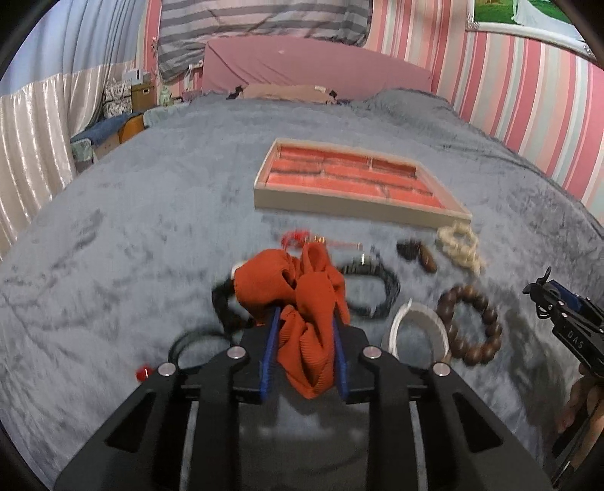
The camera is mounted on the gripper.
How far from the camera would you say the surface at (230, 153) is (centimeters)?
Depth: 46.0 cm.

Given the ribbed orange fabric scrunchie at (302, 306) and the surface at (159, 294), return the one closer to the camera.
It looks like the ribbed orange fabric scrunchie at (302, 306) is nearer.

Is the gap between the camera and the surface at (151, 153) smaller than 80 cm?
Yes

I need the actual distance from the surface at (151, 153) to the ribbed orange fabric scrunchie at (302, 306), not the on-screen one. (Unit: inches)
I get 22.3 in.

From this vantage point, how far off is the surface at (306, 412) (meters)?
I'd say 0.128 m.

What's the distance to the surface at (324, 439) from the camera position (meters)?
That's 0.113 m.

